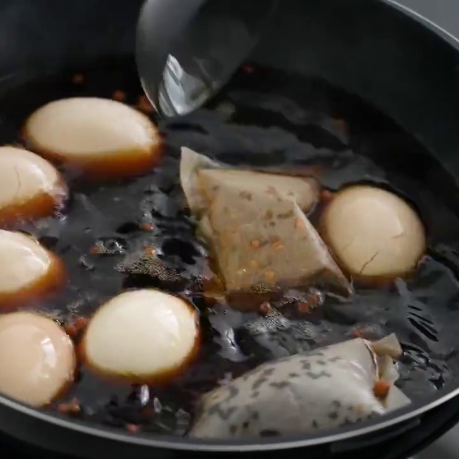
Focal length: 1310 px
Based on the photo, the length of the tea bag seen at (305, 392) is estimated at 7.4 centimeters.
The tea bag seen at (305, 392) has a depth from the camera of 46.4 centimeters.
